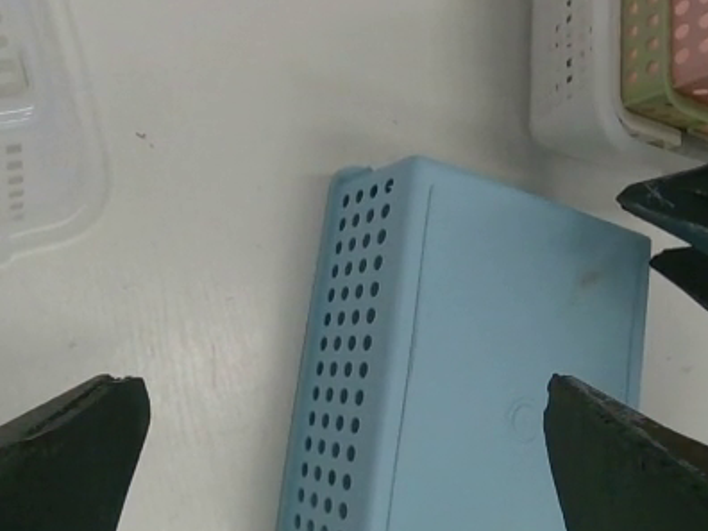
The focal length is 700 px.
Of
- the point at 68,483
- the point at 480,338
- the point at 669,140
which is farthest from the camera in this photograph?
the point at 669,140

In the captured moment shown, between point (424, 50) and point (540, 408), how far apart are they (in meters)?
0.26

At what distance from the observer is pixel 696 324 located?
0.60 meters

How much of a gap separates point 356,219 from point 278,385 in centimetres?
10.9

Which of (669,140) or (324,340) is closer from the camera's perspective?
(324,340)

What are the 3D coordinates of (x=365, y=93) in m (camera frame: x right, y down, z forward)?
(0.007, -0.112, 0.466)

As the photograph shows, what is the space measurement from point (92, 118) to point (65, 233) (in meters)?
0.07

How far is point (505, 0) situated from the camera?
537mm

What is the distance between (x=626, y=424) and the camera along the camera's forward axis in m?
0.11

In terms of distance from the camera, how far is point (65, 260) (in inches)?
14.33

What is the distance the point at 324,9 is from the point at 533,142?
0.18 metres

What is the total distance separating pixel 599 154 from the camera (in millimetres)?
471

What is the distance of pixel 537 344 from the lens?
403 millimetres

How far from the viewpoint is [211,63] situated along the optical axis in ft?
1.37

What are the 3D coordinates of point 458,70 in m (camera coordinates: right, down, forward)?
(0.074, -0.138, 0.507)

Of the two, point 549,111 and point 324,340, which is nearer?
point 324,340

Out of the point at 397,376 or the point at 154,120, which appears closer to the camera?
the point at 397,376

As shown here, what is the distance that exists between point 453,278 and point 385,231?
0.146ft

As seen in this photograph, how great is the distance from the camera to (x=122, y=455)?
138mm

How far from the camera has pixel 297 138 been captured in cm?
43.9

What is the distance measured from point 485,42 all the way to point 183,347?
31.4 centimetres

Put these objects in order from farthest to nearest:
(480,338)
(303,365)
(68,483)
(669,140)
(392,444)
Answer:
(669,140)
(303,365)
(480,338)
(392,444)
(68,483)

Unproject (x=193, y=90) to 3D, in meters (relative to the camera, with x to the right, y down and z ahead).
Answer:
(-0.093, -0.101, 0.410)
